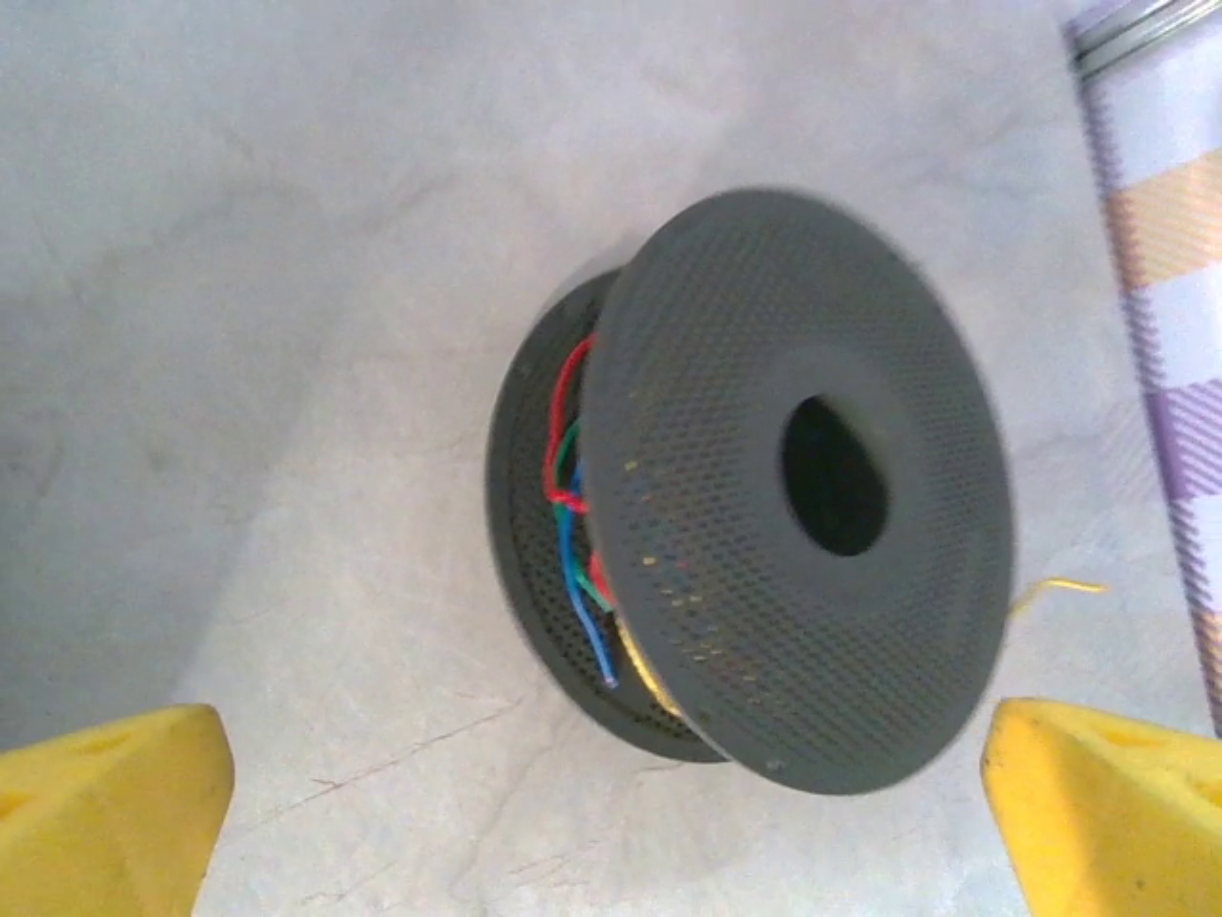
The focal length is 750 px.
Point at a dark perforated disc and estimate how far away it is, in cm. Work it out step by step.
Pixel: (799, 497)
Endpoints: (701, 202), (894, 781)
Apparent span = √((894 − 701)² + (781 − 202)²) = 610 px
True span ≈ 19.1 cm
Depth = focal length × true span ÷ apparent span = 750 × 19.1 ÷ 610 = 23.5 cm
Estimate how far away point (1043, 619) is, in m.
0.416
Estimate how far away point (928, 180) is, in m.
0.436
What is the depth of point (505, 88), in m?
0.287
